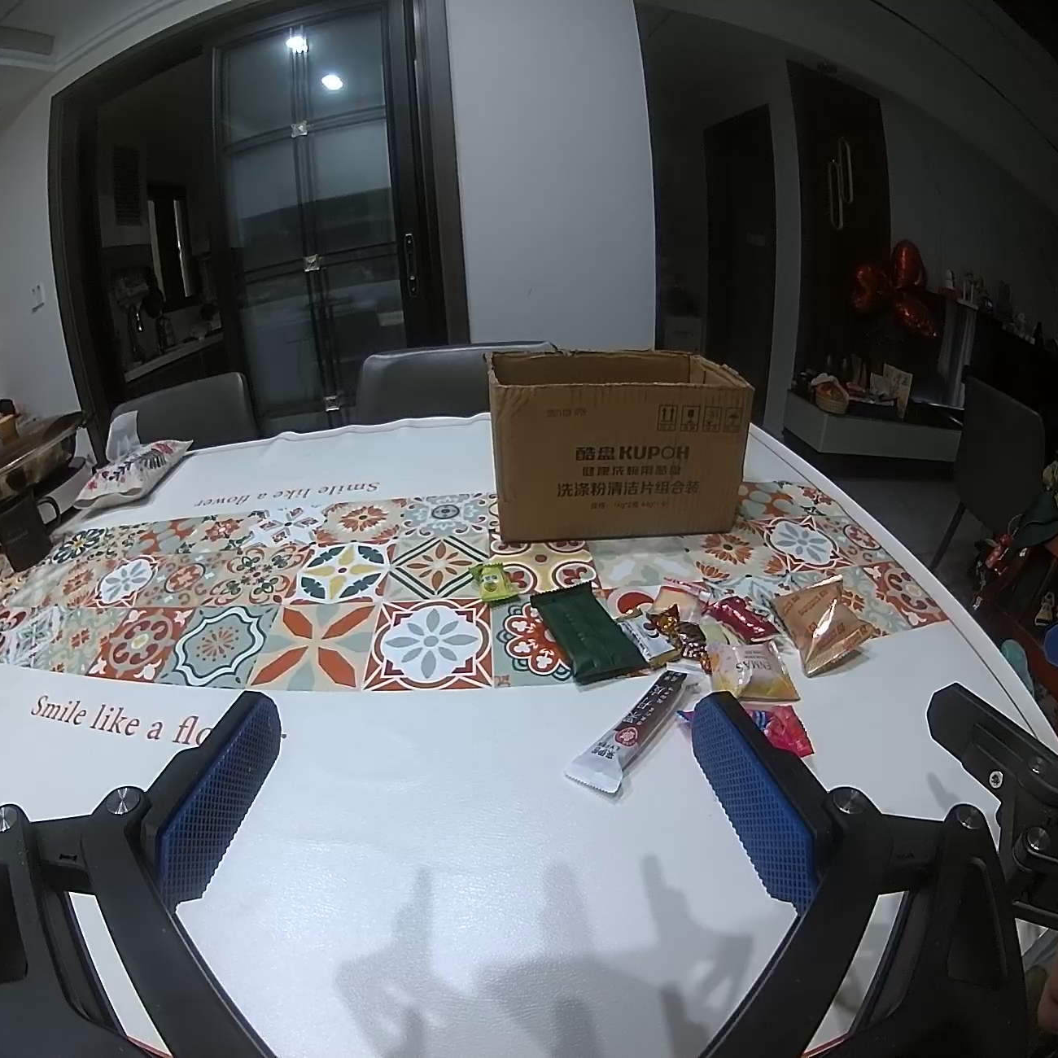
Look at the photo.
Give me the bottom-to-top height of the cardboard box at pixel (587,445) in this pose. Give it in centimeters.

14.8cm

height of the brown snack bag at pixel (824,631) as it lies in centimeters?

4.2cm

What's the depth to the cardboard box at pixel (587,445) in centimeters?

40.5cm

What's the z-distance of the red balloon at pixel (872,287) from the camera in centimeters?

171.0cm

